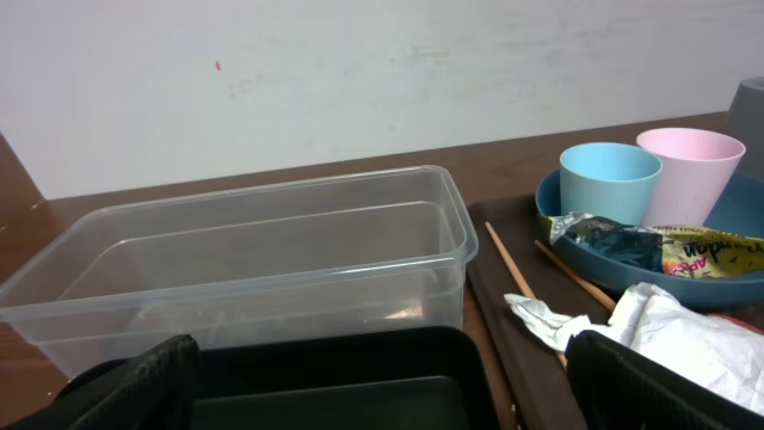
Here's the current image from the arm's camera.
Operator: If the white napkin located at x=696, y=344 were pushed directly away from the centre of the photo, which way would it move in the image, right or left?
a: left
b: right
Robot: b
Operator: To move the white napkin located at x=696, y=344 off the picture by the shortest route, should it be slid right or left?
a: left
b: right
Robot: b
